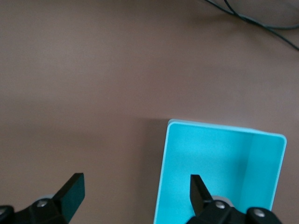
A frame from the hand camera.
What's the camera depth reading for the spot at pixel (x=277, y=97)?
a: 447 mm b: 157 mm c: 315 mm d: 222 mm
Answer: a: 447 mm
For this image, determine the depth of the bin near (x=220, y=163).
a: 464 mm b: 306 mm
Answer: a: 464 mm
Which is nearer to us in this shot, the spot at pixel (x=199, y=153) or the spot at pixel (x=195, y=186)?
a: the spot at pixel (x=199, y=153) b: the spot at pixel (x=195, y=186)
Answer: b: the spot at pixel (x=195, y=186)
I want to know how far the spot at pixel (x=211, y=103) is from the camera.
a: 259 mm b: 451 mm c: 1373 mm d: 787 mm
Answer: b: 451 mm
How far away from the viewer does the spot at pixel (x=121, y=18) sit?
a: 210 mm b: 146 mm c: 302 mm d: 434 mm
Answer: d: 434 mm
